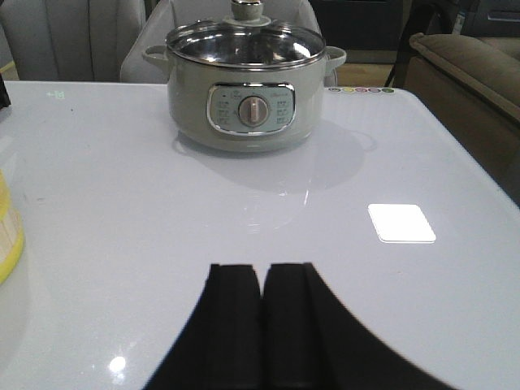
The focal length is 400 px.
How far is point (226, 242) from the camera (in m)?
0.447
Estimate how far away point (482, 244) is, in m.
0.462
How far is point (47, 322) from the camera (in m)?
0.359
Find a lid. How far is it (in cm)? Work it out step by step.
Position in the image: (249, 41)
Edge pixels: (168, 34), (318, 34)
Apparent size = 318 - 168 = 150 px
Actual size ≈ 23.0 cm
Distance from the camera = focal length × actual size / apparent size = 400 × 23.0 / 150 = 61.3 cm
